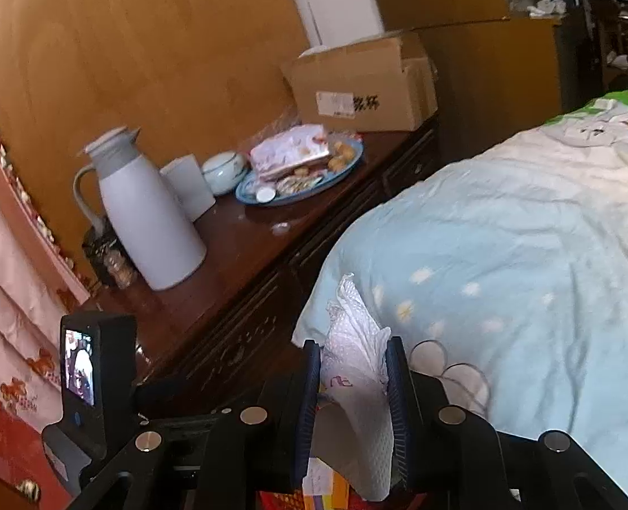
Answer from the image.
Question: Which is further into the scene, the point at (410, 66) or the crumpled white tissue near (356, 386)?
Answer: point at (410, 66)

Question: What's the distance to the box near (325, 496) from the camera position (millimeters)? A rough figure will do. Number only.
Answer: 383

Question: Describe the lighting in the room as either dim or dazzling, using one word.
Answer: Dim

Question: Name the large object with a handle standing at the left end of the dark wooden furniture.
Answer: A pale thermos jug

Question: What depth would a depth sensor at the camera report for the point at (230, 438) (millimeters)? A rough figure will do. Number only.
Answer: 68

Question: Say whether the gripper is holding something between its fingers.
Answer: Yes, it is

Question: How far from the crumpled white tissue near (356, 386) is the box near (325, 496) (millimeters)? A rough figure will do. Number only.
Answer: 391

